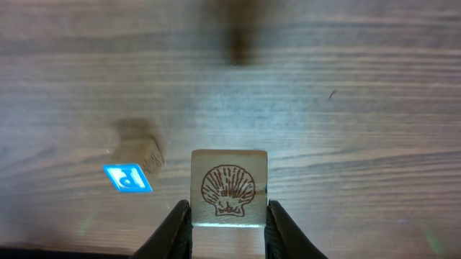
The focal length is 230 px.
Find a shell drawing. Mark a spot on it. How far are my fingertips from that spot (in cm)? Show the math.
Where the fingertips would meet: pixel (227, 214), depth ≈ 9.5 cm
Shell drawing: pixel (227, 184), depth ≈ 9.0 cm
Ahead = object depth - fingertip depth = 9.0 - 9.5 = -0.5 cm
Right of the fingertips ≈ 0.0 cm
Down from the fingertips ≈ -1.3 cm
Straight-line distance = √(ahead² + right² + down²) = √((-0.5)² + 0.0² + (-1.3)²) = 1.4 cm
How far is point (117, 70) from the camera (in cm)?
15.5
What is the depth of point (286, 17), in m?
0.126
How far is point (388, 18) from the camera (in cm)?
12.2
